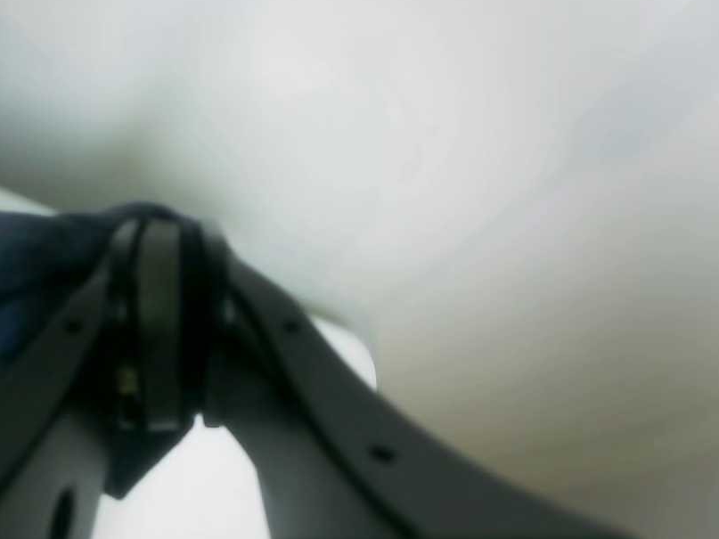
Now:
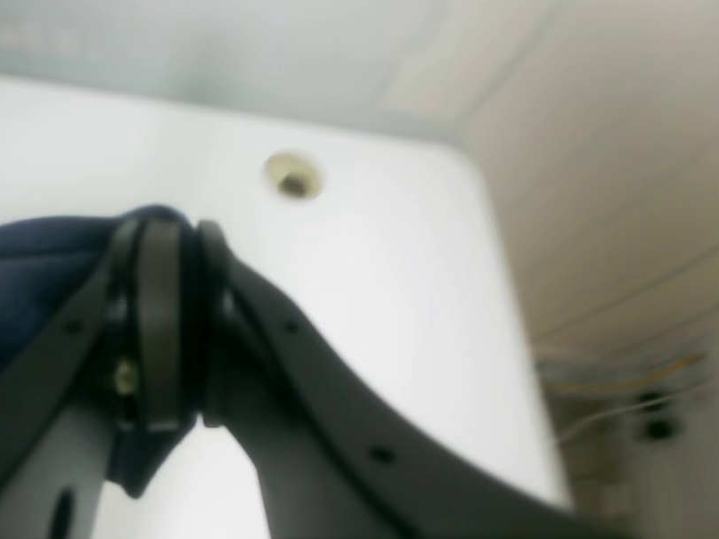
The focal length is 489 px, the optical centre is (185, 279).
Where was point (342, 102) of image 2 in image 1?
[282, 270]
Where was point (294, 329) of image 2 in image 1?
on the gripper
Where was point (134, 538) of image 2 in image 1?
out of view
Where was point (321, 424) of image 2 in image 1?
on the gripper
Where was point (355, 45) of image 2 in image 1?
[302, 234]
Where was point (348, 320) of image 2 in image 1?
[239, 482]
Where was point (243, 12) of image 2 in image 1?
[217, 182]
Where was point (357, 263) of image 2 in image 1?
hidden
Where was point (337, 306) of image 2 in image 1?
[233, 466]
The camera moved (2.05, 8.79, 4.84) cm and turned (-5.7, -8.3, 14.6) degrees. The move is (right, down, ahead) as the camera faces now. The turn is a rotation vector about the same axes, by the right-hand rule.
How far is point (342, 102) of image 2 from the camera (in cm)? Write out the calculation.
Match in image 1: (282, 270)
Lens distortion: small
With the camera's turn undone = (282, 270) rotated by (5.7, 8.3, -14.6) degrees = (347, 185)
Parallax in y = 185 - 102 = 83 px
Pixels from centre = 185 - 279 = -94 px
Depth = (focal length * move down - pixels from centre * move ahead) / parallax = (489 * 8.79 - (-94) * 4.84) / 83 = (4298.31 - (-454.96)) / 83 = 4753.27 / 83 = 57.3 cm
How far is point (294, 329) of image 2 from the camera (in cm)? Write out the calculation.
Match in image 1: it moves with the camera, so can't triangulate
Depth: about 8.4 cm
